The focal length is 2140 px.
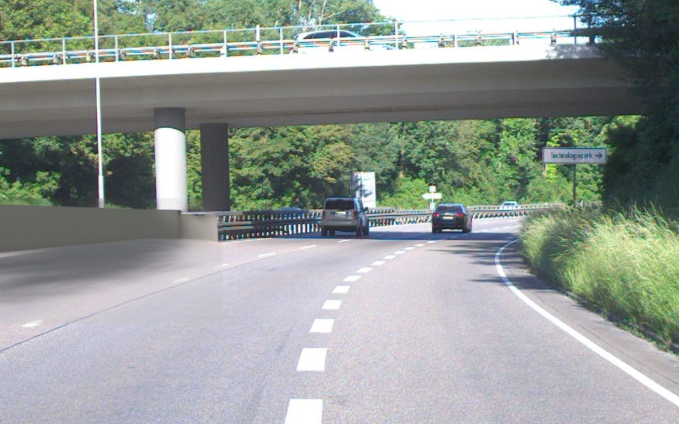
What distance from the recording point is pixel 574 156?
67015 millimetres

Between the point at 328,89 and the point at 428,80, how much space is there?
12.4ft

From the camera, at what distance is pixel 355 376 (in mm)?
18671

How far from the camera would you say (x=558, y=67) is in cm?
7709

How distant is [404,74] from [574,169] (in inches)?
515

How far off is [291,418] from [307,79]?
64407 millimetres

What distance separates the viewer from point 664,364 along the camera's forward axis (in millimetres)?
20113

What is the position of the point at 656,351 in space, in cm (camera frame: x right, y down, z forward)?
(329, 144, 2222)

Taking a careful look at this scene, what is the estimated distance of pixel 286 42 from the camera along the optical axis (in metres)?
78.3

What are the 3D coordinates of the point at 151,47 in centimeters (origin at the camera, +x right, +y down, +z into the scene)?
(-701, -607, 7992)

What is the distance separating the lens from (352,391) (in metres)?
17.2

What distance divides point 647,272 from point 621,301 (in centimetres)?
406

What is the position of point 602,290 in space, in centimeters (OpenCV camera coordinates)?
(400, 118, 3252)

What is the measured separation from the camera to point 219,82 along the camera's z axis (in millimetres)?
80086

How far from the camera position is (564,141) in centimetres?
6669

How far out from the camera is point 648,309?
27296 mm

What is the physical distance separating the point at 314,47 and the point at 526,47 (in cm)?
762
